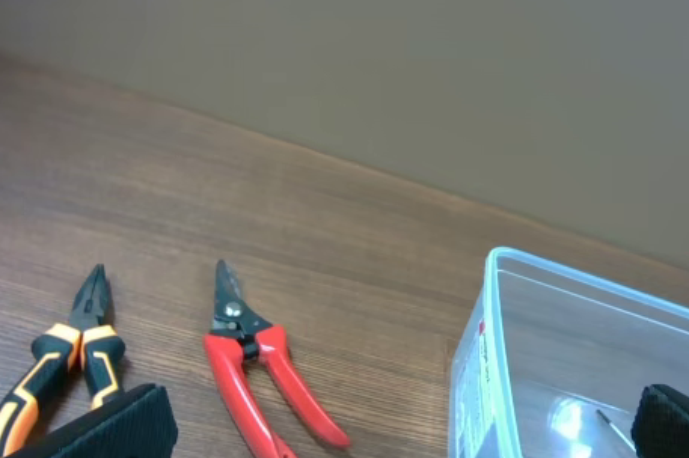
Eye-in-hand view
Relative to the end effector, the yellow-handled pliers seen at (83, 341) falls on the left.
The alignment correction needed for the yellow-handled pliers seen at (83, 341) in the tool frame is 174mm to the left and 93mm down.
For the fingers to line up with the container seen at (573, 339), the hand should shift 118mm to the right.
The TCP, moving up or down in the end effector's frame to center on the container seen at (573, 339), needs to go 149mm down.
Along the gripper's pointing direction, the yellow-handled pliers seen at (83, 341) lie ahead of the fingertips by 137mm.
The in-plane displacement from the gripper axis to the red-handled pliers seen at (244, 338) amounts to 103mm to the left and 122mm down.
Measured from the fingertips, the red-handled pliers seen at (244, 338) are 238mm away.
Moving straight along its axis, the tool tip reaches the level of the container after 210mm.
